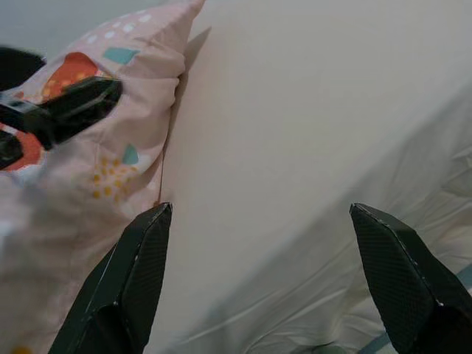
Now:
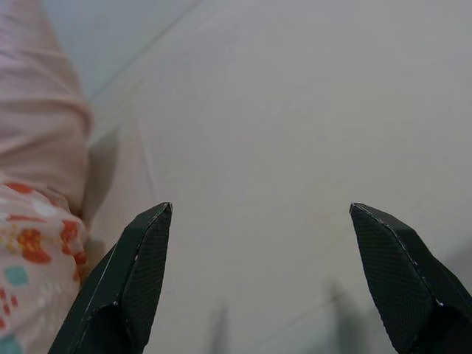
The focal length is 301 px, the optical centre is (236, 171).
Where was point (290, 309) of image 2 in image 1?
[237, 246]
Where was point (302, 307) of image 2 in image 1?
[246, 243]
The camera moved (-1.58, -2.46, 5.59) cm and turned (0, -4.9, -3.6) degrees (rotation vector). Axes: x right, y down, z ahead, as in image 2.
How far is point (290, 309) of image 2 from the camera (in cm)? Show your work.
Match in image 1: (237, 246)
Lens distortion: small
Corrected for the turn = (237, 246) rotated by (0, 4.9, 3.6) degrees = (258, 247)
Shift in y = 247 - 309 = -62 px
Pixels from centre = 247 - 171 = 76 px
Depth = (focal length × move down - pixels from centre × move ahead) / shift = (301 × (-2.46) - 76 × 5.59) / (-62) = (-740.46 - 424.84) / (-62) = -1165.3 / (-62) = 18.8 cm
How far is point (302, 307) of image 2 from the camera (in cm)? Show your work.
Match in image 1: (246, 243)
Lens distortion: small
Corrected for the turn = (246, 243) rotated by (0, 4.9, 3.6) degrees = (267, 245)
Shift in y = 245 - 307 = -62 px
Pixels from centre = 245 - 171 = 74 px
Depth = (focal length × move down - pixels from centre × move ahead) / shift = (301 × (-2.46) - 74 × 5.59) / (-62) = (-740.46 - 413.66) / (-62) = -1154.12 / (-62) = 18.6 cm
